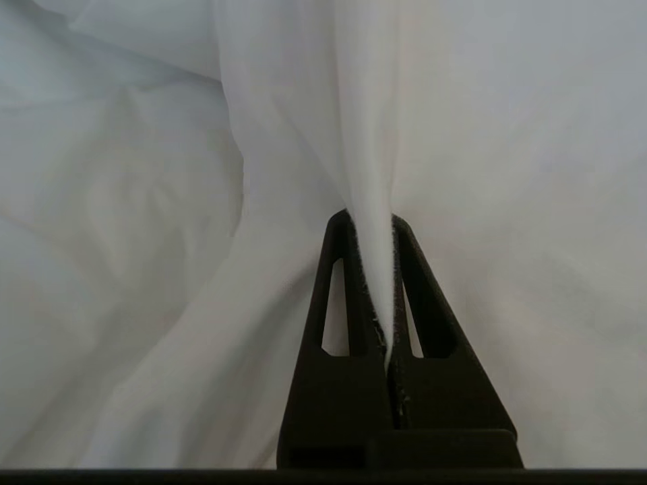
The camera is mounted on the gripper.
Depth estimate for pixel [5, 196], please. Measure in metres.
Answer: 0.188 m
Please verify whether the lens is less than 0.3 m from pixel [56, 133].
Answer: yes
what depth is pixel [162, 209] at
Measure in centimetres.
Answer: 20.6 cm
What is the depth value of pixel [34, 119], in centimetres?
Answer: 21.5 cm
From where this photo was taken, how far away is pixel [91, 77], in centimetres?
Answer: 22.9 cm
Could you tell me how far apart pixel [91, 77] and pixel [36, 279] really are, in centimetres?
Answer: 11.5 cm
